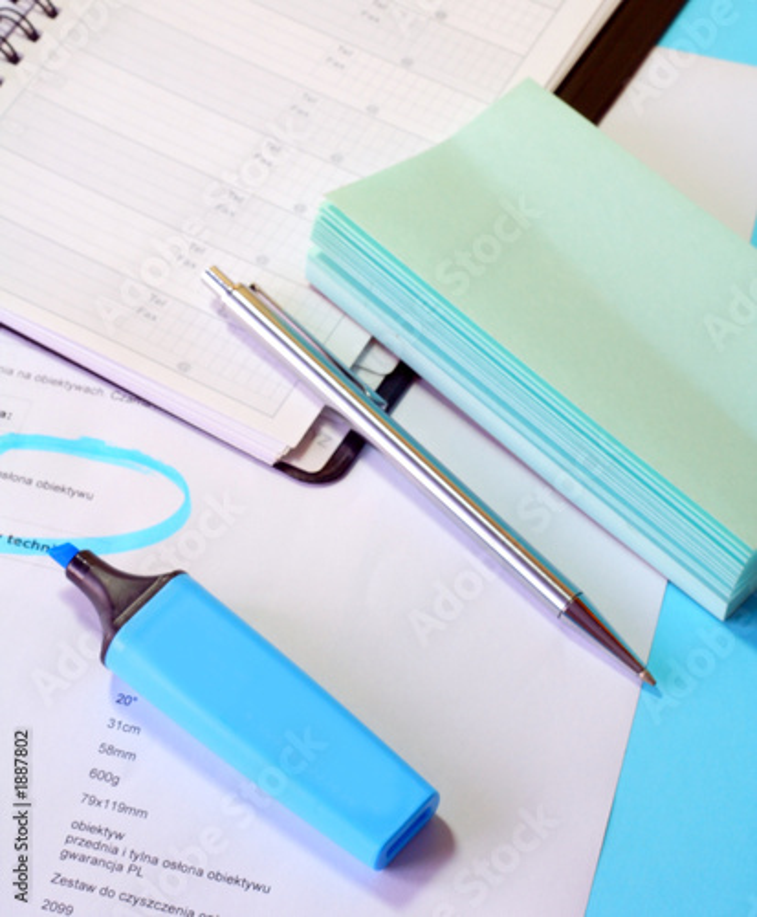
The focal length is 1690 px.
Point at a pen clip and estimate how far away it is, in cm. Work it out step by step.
Location: (321, 349)
Edge pixels: (248, 285), (385, 408)
Apparent size = √((385 - 248)² + (408 - 285)²) = 184 px
Actual size ≈ 4.0 cm
Depth = focal length × actual size / apparent size = 1690 × 4.0 / 184 = 36.7 cm
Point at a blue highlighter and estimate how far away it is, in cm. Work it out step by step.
Location: (252, 707)
Edge pixels: (54, 549), (413, 835)
Apparent size = √((413 - 54)² + (835 - 549)²) = 459 px
Actual size ≈ 8.8 cm
Depth = focal length × actual size / apparent size = 1690 × 8.8 / 459 = 32.4 cm
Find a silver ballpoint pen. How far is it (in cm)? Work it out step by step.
Location: (409, 455)
Edge pixels: (211, 268), (651, 683)
Apparent size = √((651 - 211)² + (683 - 268)²) = 605 px
Actual size ≈ 12.8 cm
Depth = focal length × actual size / apparent size = 1690 × 12.8 / 605 = 35.8 cm
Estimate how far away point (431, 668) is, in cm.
34.4
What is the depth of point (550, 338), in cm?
35.4
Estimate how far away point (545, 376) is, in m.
0.349
